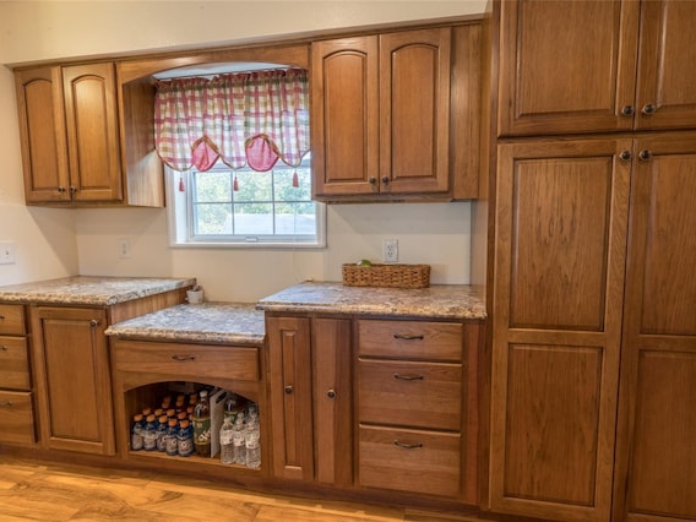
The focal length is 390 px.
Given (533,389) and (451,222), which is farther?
(451,222)

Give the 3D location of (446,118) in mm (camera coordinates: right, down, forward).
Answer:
(446, -643, 1758)

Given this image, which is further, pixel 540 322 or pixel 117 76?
pixel 117 76

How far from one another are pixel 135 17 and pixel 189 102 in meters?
0.44

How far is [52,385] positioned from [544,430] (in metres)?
2.31

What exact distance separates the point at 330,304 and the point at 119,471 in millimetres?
1498

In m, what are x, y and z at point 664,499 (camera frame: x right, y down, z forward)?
(1.17, 0.88, 1.41)

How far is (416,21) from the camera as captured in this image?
5.67 feet

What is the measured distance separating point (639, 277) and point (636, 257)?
70 millimetres

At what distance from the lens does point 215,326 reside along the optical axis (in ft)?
6.24

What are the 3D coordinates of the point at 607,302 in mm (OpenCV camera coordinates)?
(926, 147, 1372)

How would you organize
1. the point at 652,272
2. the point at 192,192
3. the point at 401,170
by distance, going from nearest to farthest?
1. the point at 652,272
2. the point at 401,170
3. the point at 192,192

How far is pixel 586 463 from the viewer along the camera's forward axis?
57.6 inches

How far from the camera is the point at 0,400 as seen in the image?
2.10 metres

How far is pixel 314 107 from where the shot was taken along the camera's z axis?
6.17 feet

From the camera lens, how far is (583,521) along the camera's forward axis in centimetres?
149

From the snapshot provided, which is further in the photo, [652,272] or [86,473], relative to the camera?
[86,473]

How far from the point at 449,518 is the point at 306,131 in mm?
1985

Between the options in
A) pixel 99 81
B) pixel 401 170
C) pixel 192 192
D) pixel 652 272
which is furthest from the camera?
pixel 192 192

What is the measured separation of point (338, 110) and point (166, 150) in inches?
44.4

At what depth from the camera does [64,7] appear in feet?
6.92

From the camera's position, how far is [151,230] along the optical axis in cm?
254

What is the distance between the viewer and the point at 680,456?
4.56 feet
